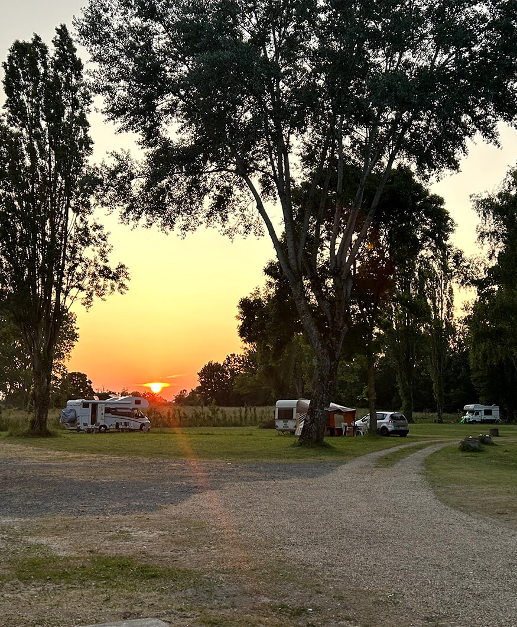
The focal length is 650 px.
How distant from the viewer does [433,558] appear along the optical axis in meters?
6.79

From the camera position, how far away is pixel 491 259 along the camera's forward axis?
1449 inches

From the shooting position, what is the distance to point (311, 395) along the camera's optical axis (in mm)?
24922

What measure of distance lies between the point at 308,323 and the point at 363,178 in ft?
19.7

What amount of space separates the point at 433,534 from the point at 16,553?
4919 millimetres

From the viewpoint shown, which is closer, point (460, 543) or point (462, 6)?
point (460, 543)

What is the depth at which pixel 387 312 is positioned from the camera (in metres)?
40.2

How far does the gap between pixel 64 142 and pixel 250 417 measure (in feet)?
92.1

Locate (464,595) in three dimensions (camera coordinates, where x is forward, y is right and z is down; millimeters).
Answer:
(5418, 1726, 2361)

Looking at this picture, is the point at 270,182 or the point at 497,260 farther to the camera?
the point at 497,260

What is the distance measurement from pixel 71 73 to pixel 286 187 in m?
16.7

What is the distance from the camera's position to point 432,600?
5289 mm

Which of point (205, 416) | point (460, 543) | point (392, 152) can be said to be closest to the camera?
point (460, 543)

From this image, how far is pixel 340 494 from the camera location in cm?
1213

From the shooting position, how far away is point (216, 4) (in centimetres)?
2252

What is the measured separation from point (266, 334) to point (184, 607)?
30.2 metres

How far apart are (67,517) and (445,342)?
65.7 metres

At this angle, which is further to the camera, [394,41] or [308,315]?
[308,315]

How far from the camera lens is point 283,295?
33844mm

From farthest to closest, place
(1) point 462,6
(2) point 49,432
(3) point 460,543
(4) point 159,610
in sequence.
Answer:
1. (2) point 49,432
2. (1) point 462,6
3. (3) point 460,543
4. (4) point 159,610

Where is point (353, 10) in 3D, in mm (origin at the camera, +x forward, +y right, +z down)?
(21594, 3153, -10079)

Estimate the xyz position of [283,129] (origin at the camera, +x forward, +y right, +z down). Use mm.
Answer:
(24453, 937, -6929)

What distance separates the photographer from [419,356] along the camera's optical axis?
64312 mm
